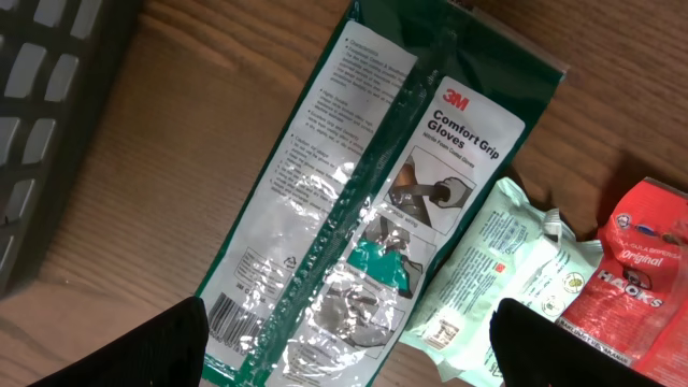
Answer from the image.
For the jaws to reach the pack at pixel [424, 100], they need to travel 2 in right, 1 in up and 6 in forward.
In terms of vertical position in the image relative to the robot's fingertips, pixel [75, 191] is further up.
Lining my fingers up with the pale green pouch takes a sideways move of 4 in right.
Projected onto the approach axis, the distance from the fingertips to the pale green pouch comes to 4 in.
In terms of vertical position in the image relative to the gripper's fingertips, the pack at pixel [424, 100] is further up.
